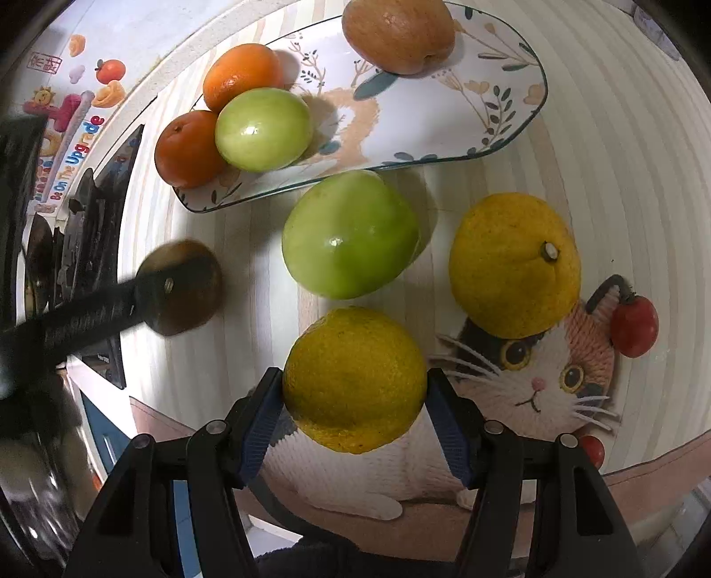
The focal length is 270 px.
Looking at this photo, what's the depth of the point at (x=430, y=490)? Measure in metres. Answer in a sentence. From where the picture was taken, the point at (x=430, y=490) is about 0.135 metres away.
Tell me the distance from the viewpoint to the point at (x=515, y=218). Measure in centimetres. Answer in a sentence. In camera coordinates, the point at (x=515, y=218) has a depth of 7.7 centimetres.
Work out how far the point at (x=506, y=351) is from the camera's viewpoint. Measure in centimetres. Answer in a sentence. Relative to the camera, the point at (x=506, y=351) sits at a depth of 12.3 centimetres.
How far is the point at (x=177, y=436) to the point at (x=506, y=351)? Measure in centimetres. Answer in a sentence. As the crow flies, the point at (x=177, y=436) to the point at (x=506, y=351) is 30.6 centimetres.
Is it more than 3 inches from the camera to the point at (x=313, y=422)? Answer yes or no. yes
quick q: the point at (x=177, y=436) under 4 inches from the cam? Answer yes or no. no
